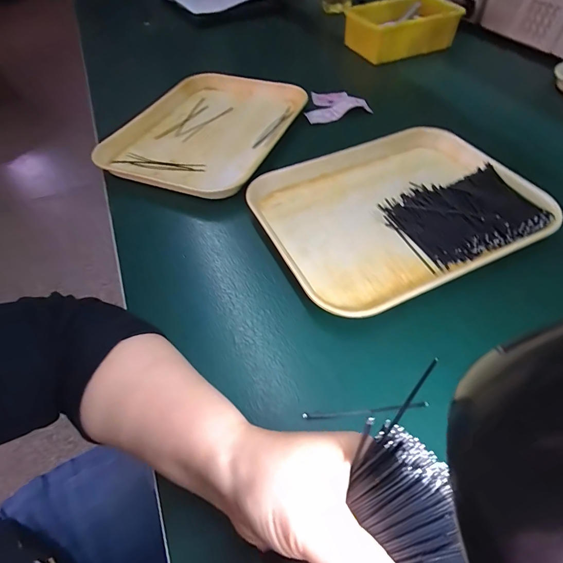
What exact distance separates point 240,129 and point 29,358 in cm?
42.5

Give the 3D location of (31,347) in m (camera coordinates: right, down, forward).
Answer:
(-0.175, 0.046, 0.240)

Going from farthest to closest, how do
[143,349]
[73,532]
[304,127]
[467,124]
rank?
1. [467,124]
2. [304,127]
3. [73,532]
4. [143,349]

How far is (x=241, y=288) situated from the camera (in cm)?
34.6

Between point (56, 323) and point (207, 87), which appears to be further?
point (207, 87)

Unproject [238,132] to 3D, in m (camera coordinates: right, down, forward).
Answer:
(-0.066, -0.231, 0.527)

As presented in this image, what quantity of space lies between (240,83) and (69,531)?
0.667 m

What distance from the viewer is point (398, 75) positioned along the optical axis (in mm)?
609

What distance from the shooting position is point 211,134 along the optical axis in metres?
0.537

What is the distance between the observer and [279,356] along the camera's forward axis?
0.981 feet

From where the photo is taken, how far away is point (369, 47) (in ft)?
2.058

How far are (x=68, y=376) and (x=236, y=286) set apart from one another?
0.160 metres

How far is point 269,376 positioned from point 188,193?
26.2cm

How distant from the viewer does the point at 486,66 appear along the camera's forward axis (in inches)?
24.89

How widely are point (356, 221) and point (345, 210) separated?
0.078ft

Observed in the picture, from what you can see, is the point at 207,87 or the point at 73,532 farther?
the point at 207,87

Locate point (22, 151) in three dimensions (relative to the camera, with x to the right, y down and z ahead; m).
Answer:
(-1.522, -0.768, 2.013)

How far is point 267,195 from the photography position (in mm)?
418

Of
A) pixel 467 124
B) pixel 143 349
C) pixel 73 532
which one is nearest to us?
pixel 143 349

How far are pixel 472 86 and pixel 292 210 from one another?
0.457 meters

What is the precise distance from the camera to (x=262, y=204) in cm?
41.1

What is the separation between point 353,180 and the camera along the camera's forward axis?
0.443 meters

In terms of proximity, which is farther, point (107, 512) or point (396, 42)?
point (396, 42)
